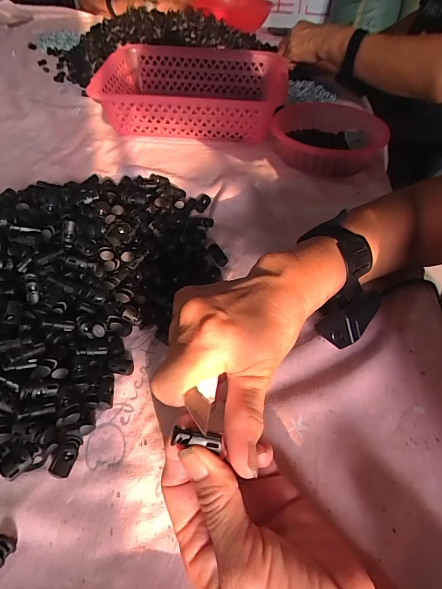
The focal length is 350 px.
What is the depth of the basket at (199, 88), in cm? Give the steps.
Opposite edges: (87, 86), (286, 98)
Real size ≈ 35.4 cm
Size in the image = √((286 − 87)² + (98 − 86)²) = 199 px
Distance from the camera = focal length × real size ÷ size in the image = 350 × 35.4 ÷ 199 = 62.3 cm
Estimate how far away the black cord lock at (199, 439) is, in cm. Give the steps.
Opposite edges: (171, 434), (222, 445)
Real size ≈ 2.8 cm
Size in the image = √((222 − 171)² + (445 − 434)²) = 52 px
Distance from the camera = focal length × real size ÷ size in the image = 350 × 2.8 ÷ 52 = 18.8 cm
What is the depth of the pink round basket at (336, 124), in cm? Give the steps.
Opposite edges: (271, 124), (387, 145)
Real size ≈ 18.5 cm
Size in the image = √((387 − 271)² + (145 − 124)²) = 118 px
Distance from the camera = focal length × real size ÷ size in the image = 350 × 18.5 ÷ 118 = 54.9 cm
